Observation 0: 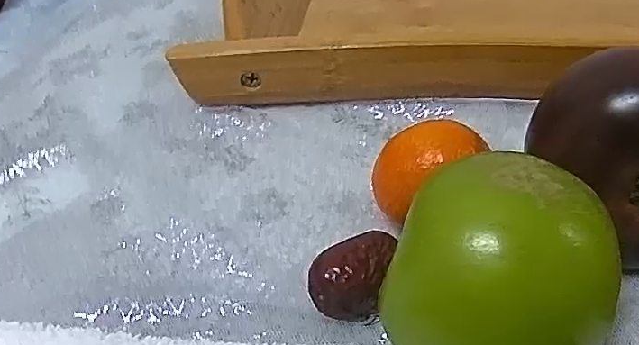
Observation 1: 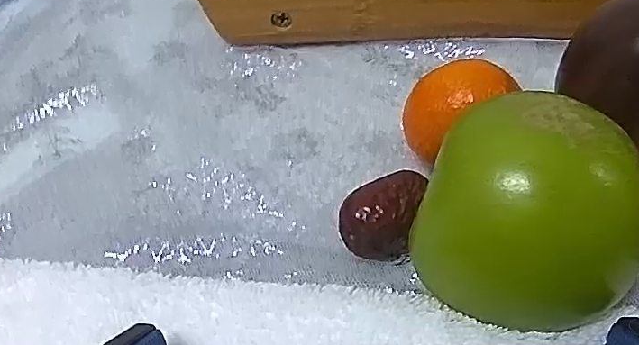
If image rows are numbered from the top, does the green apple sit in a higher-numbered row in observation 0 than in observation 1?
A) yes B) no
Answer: A
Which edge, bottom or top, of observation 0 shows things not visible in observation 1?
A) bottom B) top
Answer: B
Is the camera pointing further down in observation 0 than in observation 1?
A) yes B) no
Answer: B
